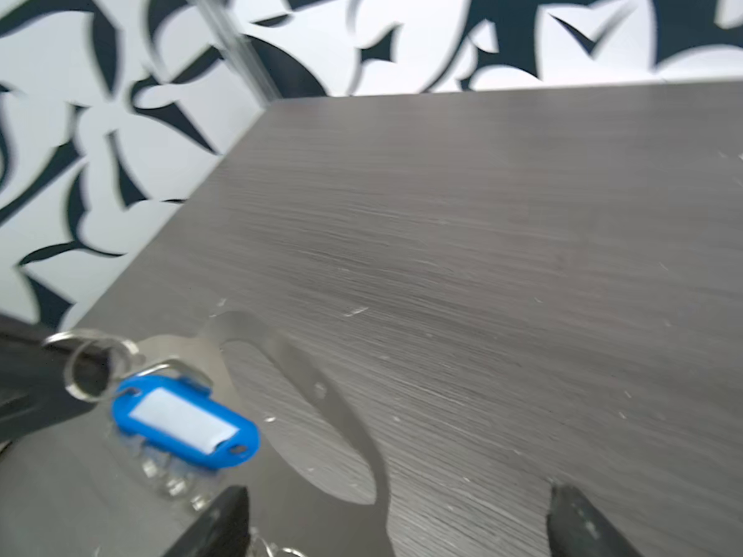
| the blue key tag camera distance | 124 millimeters. |
| the blue key tag real-world length | 45 millimeters. |
